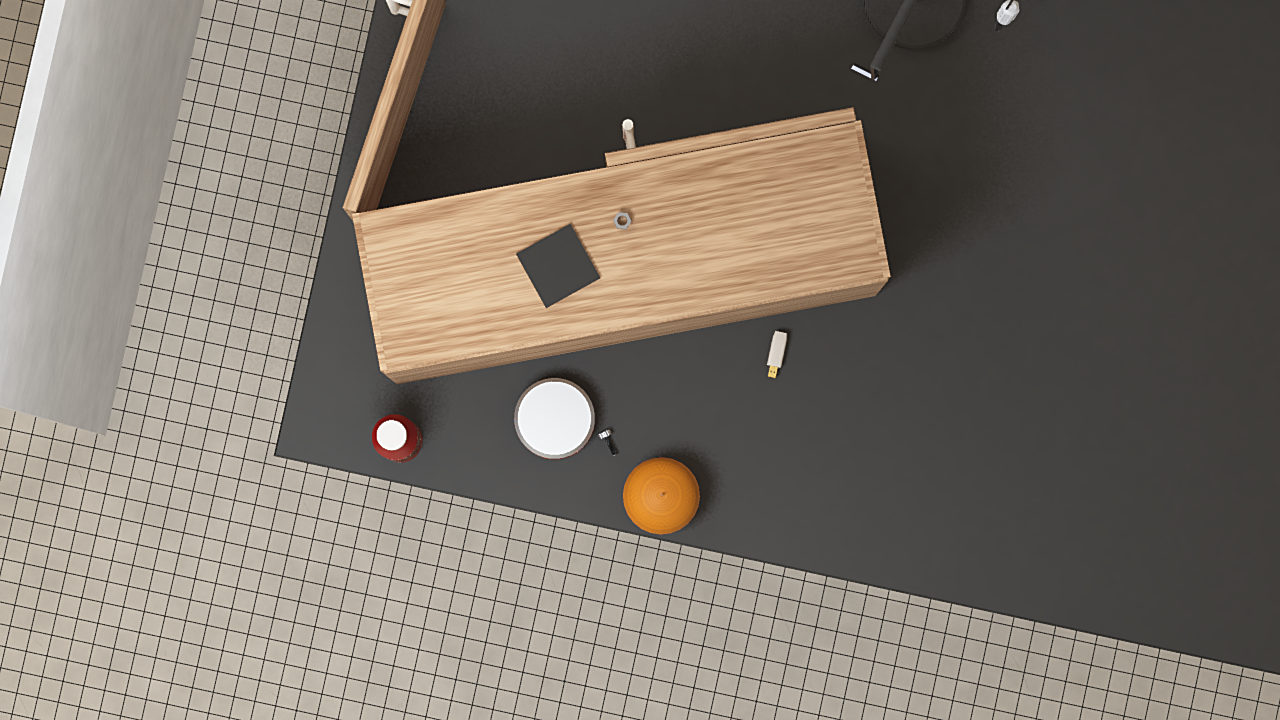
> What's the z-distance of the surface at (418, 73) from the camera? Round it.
4.0 metres.
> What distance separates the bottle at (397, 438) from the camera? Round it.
3.9 metres.
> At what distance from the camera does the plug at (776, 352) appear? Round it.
4.0 metres.
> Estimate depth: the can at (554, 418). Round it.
4.0 metres.
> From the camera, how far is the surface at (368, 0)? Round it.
4.9 metres.
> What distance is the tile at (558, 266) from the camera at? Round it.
3.8 metres.
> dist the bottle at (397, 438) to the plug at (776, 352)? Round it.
0.4 metres.
